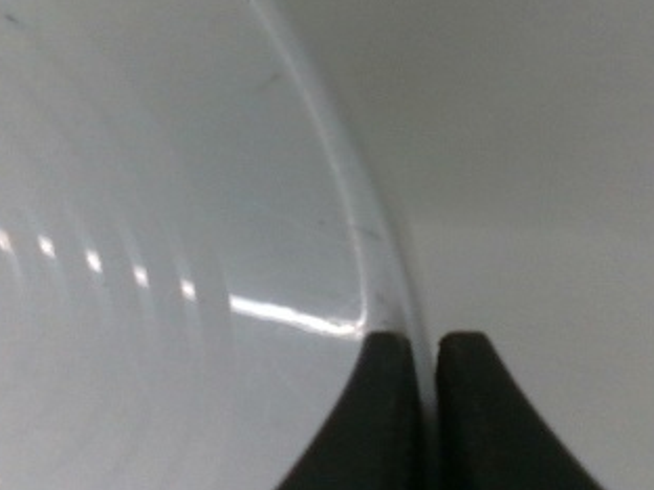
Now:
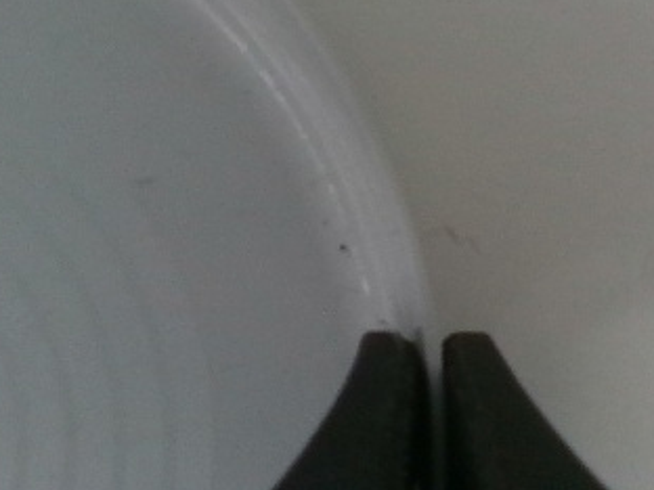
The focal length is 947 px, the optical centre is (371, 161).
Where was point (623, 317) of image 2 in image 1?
out of view
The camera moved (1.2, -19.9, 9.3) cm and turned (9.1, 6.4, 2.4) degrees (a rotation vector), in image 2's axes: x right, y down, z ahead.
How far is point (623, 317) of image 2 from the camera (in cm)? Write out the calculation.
In image 1: out of view, so can't triangulate
Depth by eye ≈ 14.0 cm
